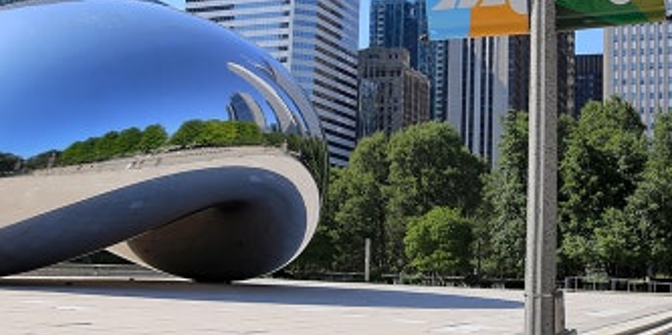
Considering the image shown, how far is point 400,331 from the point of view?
1422cm

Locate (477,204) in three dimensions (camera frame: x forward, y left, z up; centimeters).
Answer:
(7239, -1169, -307)

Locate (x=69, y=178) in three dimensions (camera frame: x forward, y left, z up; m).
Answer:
(18.88, 5.56, -0.22)

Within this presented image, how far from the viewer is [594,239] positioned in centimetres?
5109

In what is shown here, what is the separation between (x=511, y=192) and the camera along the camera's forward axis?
55034 millimetres

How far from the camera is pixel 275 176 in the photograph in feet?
71.0

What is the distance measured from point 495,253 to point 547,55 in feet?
178

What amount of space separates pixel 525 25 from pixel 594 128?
5957 centimetres

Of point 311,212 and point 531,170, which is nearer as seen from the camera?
point 531,170

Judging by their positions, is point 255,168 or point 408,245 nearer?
point 255,168

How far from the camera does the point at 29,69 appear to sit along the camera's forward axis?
61.6 ft

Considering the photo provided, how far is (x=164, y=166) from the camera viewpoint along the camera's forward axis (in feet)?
64.1

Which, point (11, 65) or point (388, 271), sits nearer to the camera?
point (11, 65)

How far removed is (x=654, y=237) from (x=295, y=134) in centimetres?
3382

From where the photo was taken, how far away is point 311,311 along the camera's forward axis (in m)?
17.9

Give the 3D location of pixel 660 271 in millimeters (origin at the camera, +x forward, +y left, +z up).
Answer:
(63819, -23867, -7632)

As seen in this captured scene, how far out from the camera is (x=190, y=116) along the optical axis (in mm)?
19529

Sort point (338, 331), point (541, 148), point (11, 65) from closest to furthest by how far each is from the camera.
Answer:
point (541, 148), point (338, 331), point (11, 65)

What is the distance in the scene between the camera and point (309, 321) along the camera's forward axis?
15.4 meters

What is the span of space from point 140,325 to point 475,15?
29.0ft

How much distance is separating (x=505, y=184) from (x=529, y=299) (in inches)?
2050

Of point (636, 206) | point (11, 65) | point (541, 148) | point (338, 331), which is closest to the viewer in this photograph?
point (541, 148)

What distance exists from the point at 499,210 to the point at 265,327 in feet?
145
